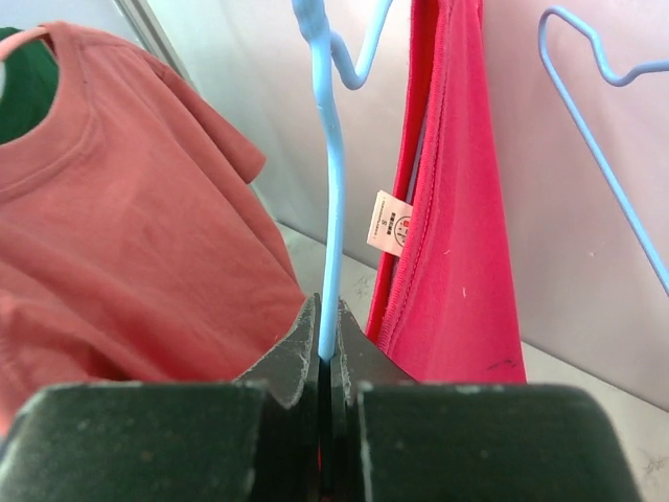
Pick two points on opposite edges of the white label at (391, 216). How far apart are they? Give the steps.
Physical size: about 2.4 cm
Edges: (384, 250), (395, 198)
Size in the image = sqrt((395 - 384)^2 + (250 - 198)^2) = 53 px
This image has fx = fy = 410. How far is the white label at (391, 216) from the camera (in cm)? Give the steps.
Depth = focal length * physical size / size in the image = 410 * 2.4 / 53 = 18.6 cm
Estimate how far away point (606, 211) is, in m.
0.318
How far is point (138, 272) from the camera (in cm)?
29.2
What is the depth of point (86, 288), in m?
0.240
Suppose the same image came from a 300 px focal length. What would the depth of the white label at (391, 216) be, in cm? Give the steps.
Depth = focal length * physical size / size in the image = 300 * 2.4 / 53 = 13.6 cm
